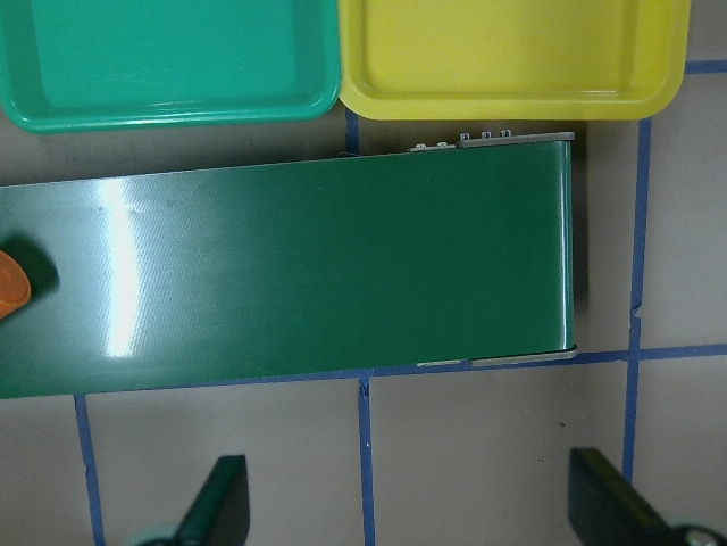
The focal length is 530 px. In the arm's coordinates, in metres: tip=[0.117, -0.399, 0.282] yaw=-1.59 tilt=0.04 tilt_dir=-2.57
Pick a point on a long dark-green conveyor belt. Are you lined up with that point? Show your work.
Long dark-green conveyor belt: at (195, 278)
Going straight down, the gripper lands at: (377, 316)
Offset right in the image: about -0.128 m
Offset up in the image: about 0.031 m
Image right, in the arm's axes = (cos(yaw), sin(yaw)) = (cos(-1.59), sin(-1.59)) = (-0.019, -1.000)
Image up, in the arm's axes = (-sin(yaw), cos(yaw)) = (1.000, -0.019)
Move = offset right * image right + offset up * image up = -0.128 * (-0.019, -1.000) + 0.031 * (1.000, -0.019) = (0.033, 0.127) m
Goal = tip + move = (0.117, -0.399) + (0.033, 0.127) = (0.150, -0.272) m
Distance to move = sqrt(0.033^2 + 0.127^2) = 0.131 m
Lined up (within 0.02 m)? 0.131 >= 0.02, so no
